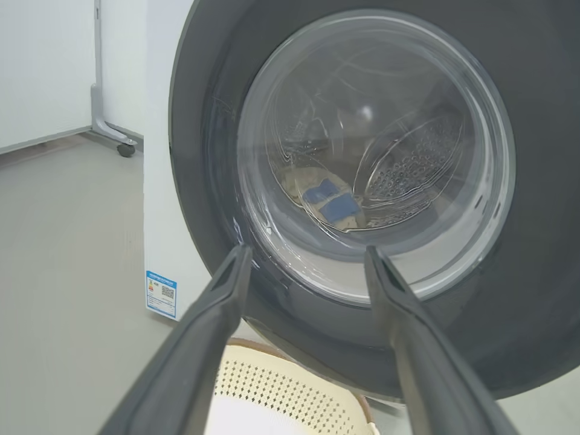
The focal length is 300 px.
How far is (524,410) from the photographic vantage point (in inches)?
25.93

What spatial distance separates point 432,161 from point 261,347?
0.383 m

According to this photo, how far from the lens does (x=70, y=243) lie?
2.538ft

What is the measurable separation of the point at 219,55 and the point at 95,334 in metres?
0.575

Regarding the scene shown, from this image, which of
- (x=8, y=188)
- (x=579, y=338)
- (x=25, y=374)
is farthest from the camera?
(x=8, y=188)

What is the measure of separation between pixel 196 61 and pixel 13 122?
979 mm

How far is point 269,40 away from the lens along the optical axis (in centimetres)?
31.4

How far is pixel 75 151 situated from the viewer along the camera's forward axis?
1142mm

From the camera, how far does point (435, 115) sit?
0.335 metres

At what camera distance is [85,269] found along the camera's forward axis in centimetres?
71.6

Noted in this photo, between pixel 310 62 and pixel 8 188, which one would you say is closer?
pixel 310 62

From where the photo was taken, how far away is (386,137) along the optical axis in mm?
377

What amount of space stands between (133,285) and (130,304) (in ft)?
0.188

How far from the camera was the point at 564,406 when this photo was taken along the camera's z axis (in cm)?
69.4

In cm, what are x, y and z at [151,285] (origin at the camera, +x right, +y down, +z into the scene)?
(-26.8, 13.3, 59.1)

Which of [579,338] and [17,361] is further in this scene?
[17,361]

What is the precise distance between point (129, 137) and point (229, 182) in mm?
1023

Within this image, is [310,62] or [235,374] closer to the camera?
[310,62]

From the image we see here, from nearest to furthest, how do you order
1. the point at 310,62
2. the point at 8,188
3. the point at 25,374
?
the point at 310,62
the point at 25,374
the point at 8,188

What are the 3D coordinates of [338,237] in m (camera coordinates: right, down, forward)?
(0.075, 0.031, 0.448)

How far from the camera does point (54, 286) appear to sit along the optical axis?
66.1cm

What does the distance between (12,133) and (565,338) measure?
135.0cm

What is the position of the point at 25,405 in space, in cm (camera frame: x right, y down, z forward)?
(-41.8, 29.7, 47.2)
